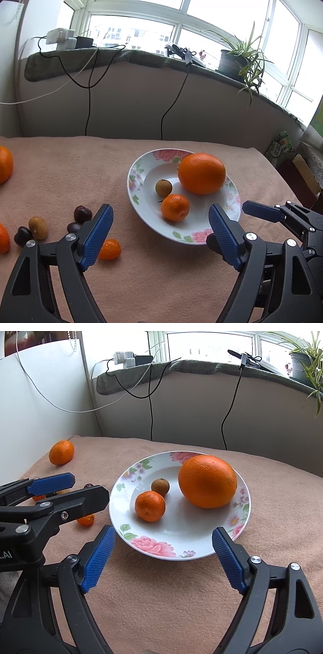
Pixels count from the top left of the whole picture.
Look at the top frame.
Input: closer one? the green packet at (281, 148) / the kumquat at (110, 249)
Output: the kumquat
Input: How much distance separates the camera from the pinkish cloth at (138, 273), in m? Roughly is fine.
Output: around 0.13 metres
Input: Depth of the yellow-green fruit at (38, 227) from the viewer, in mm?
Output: around 121 millimetres
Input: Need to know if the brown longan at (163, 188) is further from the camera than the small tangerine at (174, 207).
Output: yes
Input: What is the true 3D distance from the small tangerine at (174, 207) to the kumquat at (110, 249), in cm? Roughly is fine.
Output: around 9 centimetres
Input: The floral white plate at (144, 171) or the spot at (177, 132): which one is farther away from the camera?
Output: the spot at (177, 132)
